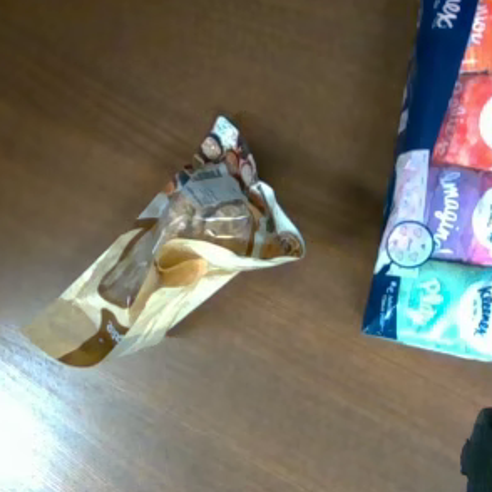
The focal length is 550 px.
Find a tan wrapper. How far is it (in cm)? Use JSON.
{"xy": [216, 231], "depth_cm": 36.2}
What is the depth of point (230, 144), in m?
0.402
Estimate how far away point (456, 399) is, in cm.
35.4
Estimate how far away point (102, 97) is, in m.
0.456
